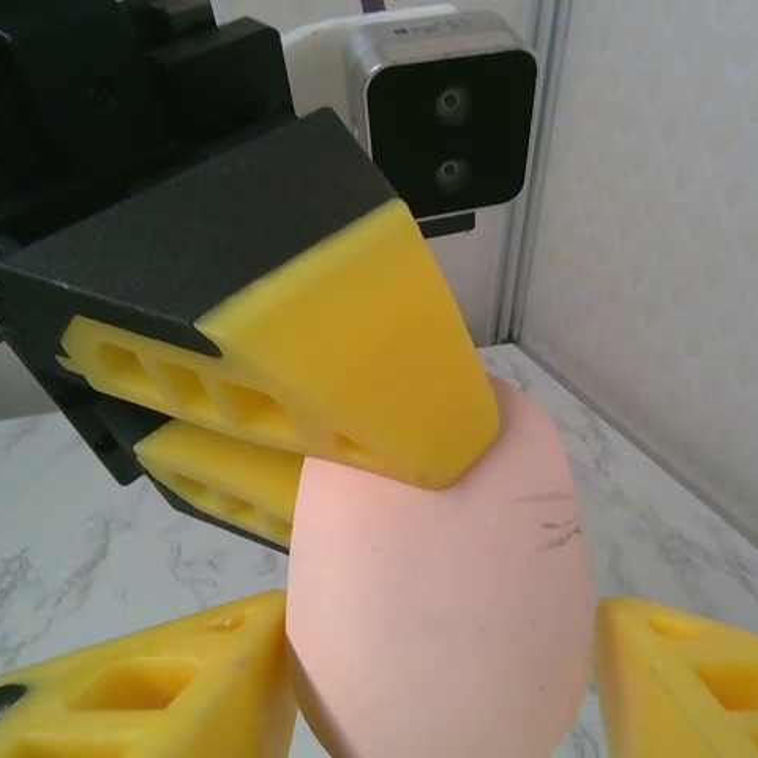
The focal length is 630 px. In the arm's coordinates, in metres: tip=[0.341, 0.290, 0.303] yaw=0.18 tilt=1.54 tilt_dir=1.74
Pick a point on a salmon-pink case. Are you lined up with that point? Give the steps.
Salmon-pink case: pixel (447, 537)
Where the gripper would land, going straight down: (449, 620)
Gap right in the image ≈ -0.002 m
Gap up in the image ≈ -0.002 m
Image right, in the arm's axes = (cos(yaw), sin(yaw)) = (cos(0.18), sin(0.18)) = (0.984, 0.179)
Image up, in the arm's axes = (-sin(yaw), cos(yaw)) = (-0.179, 0.984)
Move = gap right × image right + gap up × image up = -0.002 × (0.984, 0.179) + (-0.002) × (-0.179, 0.984) = (-0.002, -0.002) m
Goal = tip + move = (0.341, 0.290) + (-0.002, -0.002) = (0.339, 0.288) m
Distance to move = √((-0.002)² + (-0.002)²) = 0.003 m
Lined up (within 0.02 m)? 0.003 < 0.02, so yes
